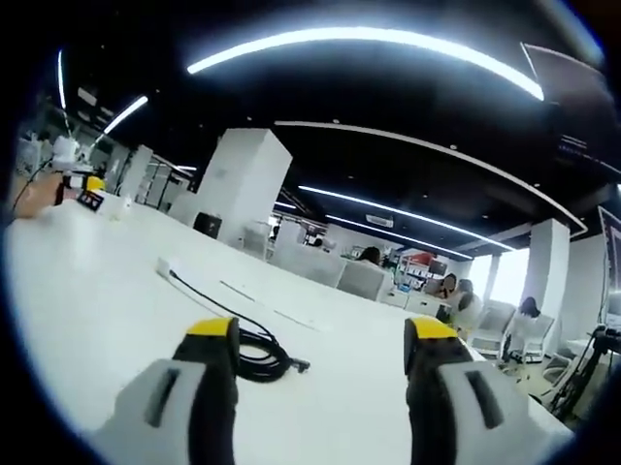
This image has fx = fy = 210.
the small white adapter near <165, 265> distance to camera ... 0.3m
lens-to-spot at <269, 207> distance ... 3.8m
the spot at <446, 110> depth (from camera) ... 1.7m
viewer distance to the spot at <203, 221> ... 2.7m
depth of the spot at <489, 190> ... 2.5m
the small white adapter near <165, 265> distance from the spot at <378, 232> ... 4.9m
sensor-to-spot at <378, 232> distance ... 4.9m
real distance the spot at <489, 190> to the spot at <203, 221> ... 4.7m
